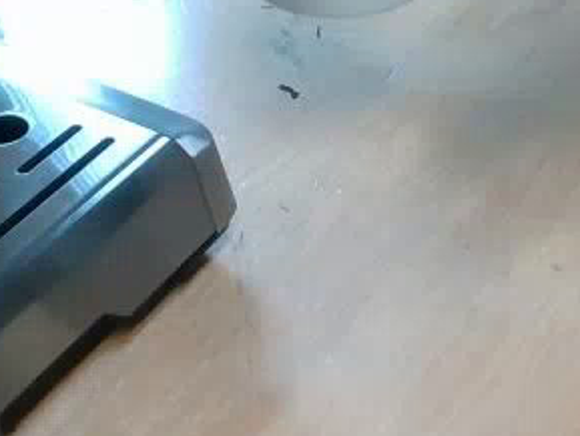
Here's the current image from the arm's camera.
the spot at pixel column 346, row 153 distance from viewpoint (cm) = 54.6
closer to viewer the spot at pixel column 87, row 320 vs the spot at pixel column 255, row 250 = spot at pixel column 87, row 320
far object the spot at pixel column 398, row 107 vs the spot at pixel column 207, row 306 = spot at pixel column 398, row 107
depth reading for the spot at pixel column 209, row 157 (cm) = 46.9
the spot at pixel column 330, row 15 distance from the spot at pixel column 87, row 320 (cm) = 15.4
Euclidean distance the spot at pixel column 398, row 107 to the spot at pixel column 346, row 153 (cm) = 4.4
